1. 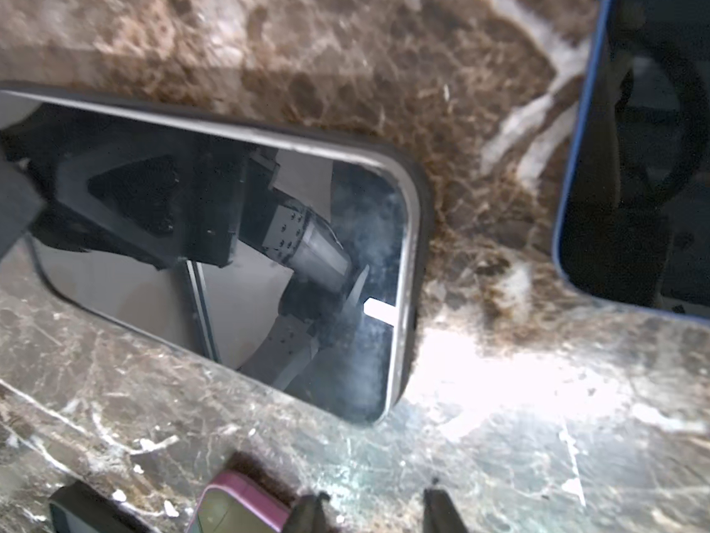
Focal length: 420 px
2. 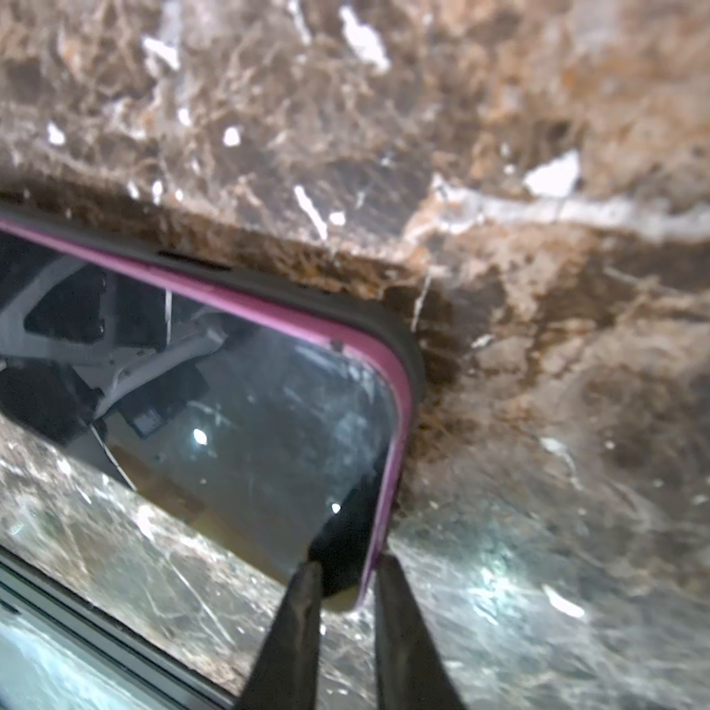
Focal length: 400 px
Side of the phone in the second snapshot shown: left.
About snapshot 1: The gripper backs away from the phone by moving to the right.
